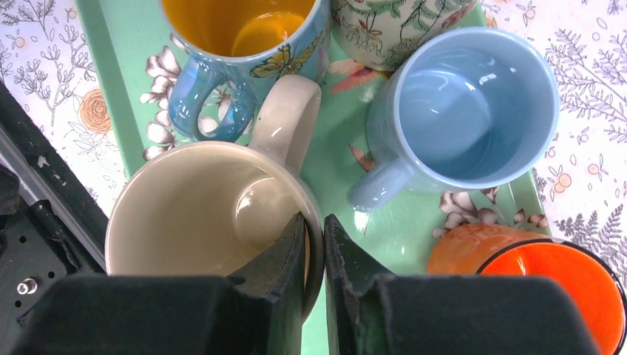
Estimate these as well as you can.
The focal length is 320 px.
Prompt: Using clock directions with 12 straight ahead, is the orange mug at <486, 249> nearer 9 o'clock or 3 o'clock for someone in front of the camera facing it?
Response: 9 o'clock.

Prompt: Suppose the photo is turned upside down. Does the blue mug at <249, 73> end up nearer the bottom than the orange mug at <486, 249>?
Response: Yes.

Prompt: Would it be wrong to say the gripper is to the right of the orange mug at <486, 249> in the wrist camera image?
Response: Yes.

Prompt: Suppose the blue mug at <249, 73> is moved to where the cream mug at <381, 29> now sits. Which way does it go in the image, left or right?
Response: Right.

